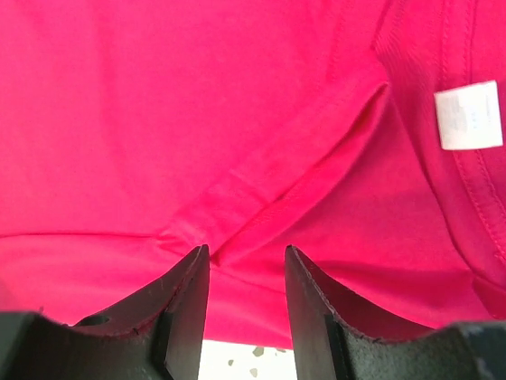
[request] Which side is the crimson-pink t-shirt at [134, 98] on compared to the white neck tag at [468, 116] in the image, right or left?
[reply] left
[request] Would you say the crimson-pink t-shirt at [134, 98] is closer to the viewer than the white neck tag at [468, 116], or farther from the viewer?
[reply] farther
